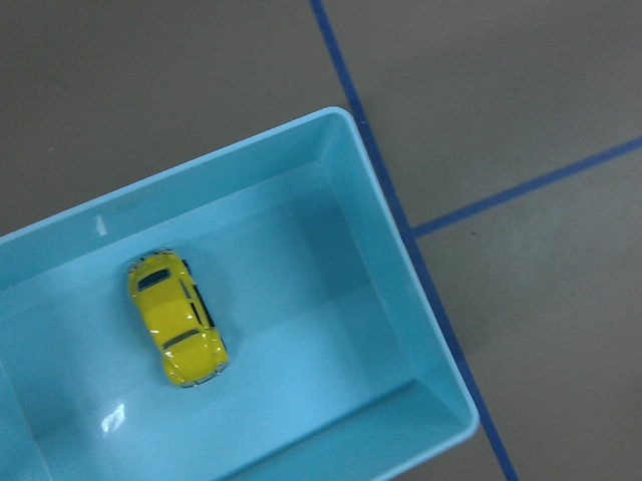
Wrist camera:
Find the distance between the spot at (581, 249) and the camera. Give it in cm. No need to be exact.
Looks like 45cm.
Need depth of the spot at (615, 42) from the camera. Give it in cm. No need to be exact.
The spot at (615, 42) sits about 47cm away.
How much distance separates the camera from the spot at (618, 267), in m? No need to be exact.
Close to 0.45m.
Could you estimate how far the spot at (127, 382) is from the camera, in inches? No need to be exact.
Looks like 16in.
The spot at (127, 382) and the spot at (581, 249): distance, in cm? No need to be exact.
Just about 44cm.
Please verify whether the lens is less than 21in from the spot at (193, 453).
yes
